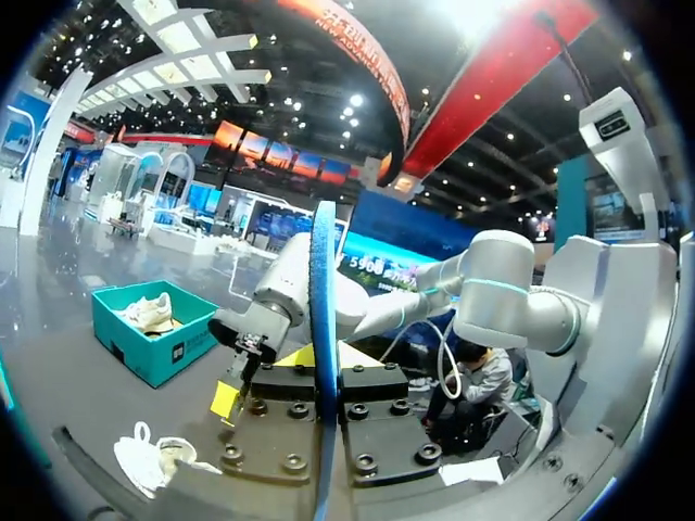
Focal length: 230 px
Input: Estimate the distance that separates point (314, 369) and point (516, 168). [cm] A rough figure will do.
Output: approximately 692 cm
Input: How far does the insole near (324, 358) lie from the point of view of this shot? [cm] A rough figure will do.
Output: approximately 8 cm
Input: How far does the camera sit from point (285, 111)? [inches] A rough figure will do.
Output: approximately 208 in
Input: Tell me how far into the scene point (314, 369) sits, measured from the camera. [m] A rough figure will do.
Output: approximately 0.08 m
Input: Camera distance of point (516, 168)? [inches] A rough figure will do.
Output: approximately 175 in
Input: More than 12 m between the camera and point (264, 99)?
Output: no
